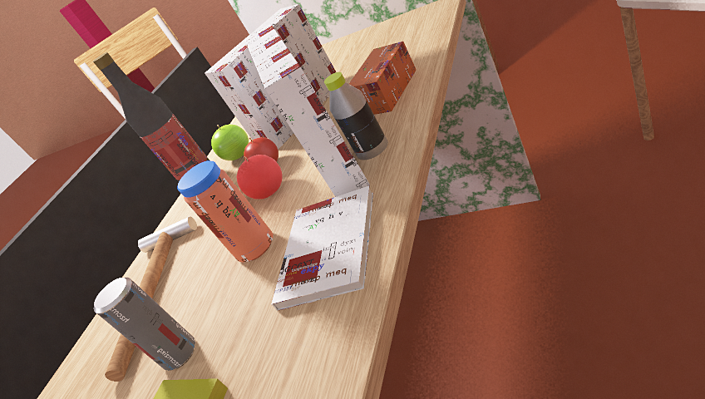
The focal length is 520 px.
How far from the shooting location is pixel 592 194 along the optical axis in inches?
58.34

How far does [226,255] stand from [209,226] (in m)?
0.100

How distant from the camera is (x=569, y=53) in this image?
207.5cm

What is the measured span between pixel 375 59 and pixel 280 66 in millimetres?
301

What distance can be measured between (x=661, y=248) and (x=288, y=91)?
104.5 cm

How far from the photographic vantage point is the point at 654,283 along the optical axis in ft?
3.926

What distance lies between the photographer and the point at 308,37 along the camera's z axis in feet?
3.430

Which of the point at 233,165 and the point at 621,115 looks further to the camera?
the point at 621,115

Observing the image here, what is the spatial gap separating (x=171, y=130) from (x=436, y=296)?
86.1 cm

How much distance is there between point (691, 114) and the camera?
153.2 cm

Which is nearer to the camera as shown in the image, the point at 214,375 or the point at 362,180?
the point at 214,375

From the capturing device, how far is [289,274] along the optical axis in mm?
684

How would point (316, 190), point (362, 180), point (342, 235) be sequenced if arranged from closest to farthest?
point (342, 235) → point (362, 180) → point (316, 190)

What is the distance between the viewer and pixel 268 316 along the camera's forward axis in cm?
66.6

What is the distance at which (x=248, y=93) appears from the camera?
96.1 cm

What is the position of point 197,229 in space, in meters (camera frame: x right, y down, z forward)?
(-0.279, 0.053, 0.933)

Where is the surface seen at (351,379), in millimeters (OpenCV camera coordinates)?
(-1, 185, 532)
